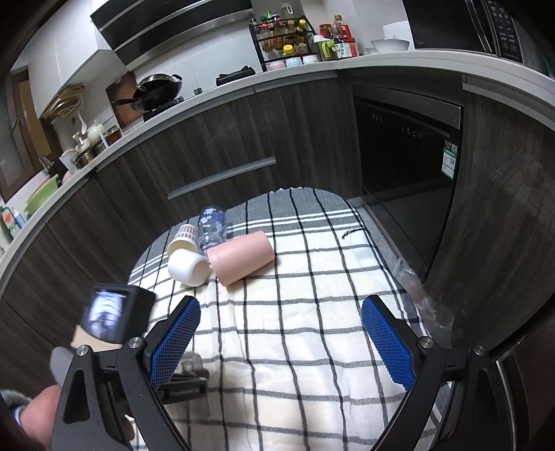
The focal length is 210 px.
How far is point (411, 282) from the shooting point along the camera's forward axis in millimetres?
671

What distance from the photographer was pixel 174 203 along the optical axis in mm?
1032

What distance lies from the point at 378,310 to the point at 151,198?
1.189m

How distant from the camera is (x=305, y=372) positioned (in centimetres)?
23.5

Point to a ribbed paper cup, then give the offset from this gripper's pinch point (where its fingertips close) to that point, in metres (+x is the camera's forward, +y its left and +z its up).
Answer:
(182,238), offset (0.293, 0.209, 0.036)

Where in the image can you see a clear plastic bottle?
(211, 228)

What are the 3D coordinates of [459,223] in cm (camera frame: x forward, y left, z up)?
(38.4, -43.3, 3.5)

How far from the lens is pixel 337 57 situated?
702mm

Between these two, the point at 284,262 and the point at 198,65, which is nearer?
the point at 284,262

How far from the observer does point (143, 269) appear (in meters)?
0.489

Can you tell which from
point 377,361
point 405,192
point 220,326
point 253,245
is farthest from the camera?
point 405,192

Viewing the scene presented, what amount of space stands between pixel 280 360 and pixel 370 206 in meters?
0.955

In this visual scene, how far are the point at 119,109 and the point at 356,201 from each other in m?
1.779

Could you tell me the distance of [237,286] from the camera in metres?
0.378

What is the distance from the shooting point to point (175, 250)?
16.63 inches

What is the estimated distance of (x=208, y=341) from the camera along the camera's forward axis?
0.302 m

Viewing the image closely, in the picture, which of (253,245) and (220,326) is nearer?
(220,326)

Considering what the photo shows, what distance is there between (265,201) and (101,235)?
0.966 m

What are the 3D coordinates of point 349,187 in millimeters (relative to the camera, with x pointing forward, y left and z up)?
(1075, -368, 267)
